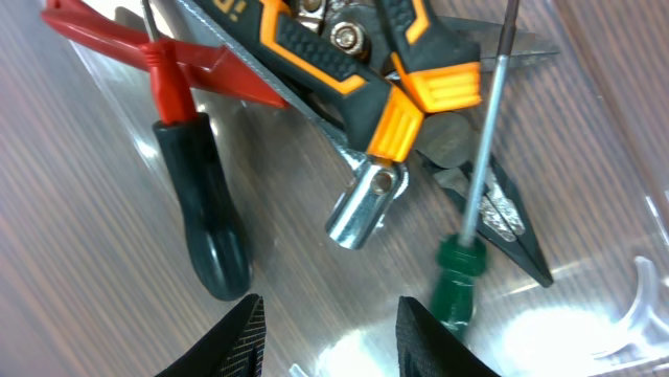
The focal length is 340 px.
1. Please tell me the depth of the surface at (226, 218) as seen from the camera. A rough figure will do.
13 centimetres
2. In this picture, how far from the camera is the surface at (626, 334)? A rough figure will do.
12 centimetres
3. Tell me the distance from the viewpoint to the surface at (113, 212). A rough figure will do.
17 centimetres
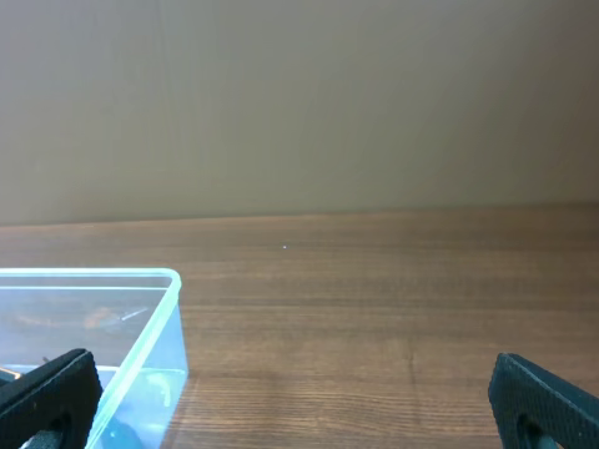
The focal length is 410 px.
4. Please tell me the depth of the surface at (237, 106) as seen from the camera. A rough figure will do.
58 centimetres
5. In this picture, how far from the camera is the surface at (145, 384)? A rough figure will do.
25 centimetres
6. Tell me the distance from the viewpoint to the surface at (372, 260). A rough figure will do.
50 centimetres
